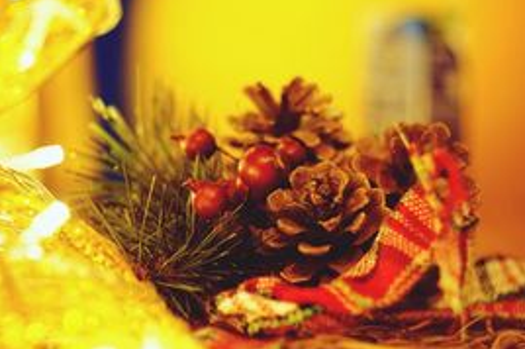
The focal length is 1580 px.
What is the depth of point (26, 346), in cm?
43.4
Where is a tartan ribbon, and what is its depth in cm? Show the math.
Location: (392, 251)
Opposite edges: (247, 326), (467, 206)
Size in the image = sqrt((467 - 247)^2 + (326 - 206)^2) = 251 px
Actual size: about 7.2 cm
Distance from the camera = focal length * actual size / size in the image = 1580 * 7.2 / 251 = 45.3 cm
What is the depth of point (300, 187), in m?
0.485
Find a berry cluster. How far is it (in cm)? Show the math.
Location: (247, 173)
Opposite edges: (187, 185), (308, 155)
Size in the image = sqrt((308 - 187)^2 + (185 - 155)^2) = 125 px
Actual size: about 3.9 cm
Distance from the camera = focal length * actual size / size in the image = 1580 * 3.9 / 125 = 49.3 cm
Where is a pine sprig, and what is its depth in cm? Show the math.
Location: (161, 206)
Opposite edges: (98, 100), (204, 318)
Size in the image = sqrt((204 - 98)^2 + (318 - 100)^2) = 242 px
Actual size: about 7.9 cm
Distance from the camera = focal length * actual size / size in the image = 1580 * 7.9 / 242 = 51.6 cm
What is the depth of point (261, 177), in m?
0.489
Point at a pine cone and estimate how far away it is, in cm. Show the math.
Location: (322, 220)
Opposite edges: (279, 257), (367, 179)
Size in the image = sqrt((367 - 279)^2 + (257 - 179)^2) = 118 px
Actual size: about 3.6 cm
Distance from the camera = focal length * actual size / size in the image = 1580 * 3.6 / 118 = 48.2 cm
